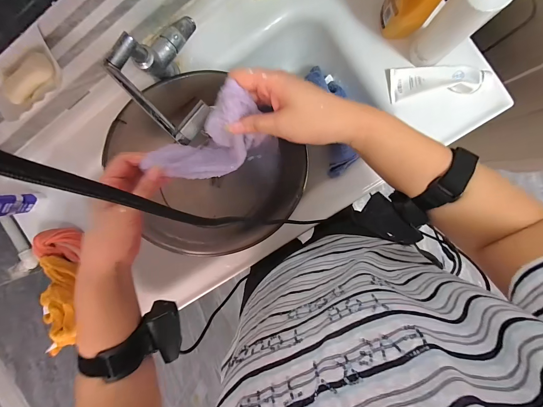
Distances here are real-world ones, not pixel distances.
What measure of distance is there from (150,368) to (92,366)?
2.72 inches

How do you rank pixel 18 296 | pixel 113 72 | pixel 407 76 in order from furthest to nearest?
pixel 18 296
pixel 407 76
pixel 113 72

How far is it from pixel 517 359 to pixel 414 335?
5.5cm

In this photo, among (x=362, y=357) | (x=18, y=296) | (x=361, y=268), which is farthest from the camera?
(x=18, y=296)

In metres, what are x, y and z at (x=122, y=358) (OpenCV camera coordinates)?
(-0.161, 0.166, 0.279)

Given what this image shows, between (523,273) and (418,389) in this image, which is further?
(523,273)

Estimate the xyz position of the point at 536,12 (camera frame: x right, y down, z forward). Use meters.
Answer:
(0.420, -0.305, 0.421)

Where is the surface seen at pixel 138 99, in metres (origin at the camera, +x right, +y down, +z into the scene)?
(-0.199, -0.156, 0.377)

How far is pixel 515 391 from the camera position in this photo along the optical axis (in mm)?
162

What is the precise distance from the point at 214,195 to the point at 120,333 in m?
0.39

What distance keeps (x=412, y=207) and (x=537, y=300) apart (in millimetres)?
110

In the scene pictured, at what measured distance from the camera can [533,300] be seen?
0.674 feet

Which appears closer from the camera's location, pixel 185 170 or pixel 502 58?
pixel 185 170

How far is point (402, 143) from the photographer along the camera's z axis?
0.791ft

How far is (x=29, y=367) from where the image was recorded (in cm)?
63.8

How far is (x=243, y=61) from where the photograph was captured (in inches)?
22.43

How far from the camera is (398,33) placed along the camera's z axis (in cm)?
45.1

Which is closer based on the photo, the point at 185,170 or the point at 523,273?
the point at 523,273

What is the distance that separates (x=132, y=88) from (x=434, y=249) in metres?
0.57

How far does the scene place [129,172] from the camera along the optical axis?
27.6 cm

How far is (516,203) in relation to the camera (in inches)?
9.78

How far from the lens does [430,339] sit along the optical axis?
0.19 m

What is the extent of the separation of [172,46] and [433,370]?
56.7cm
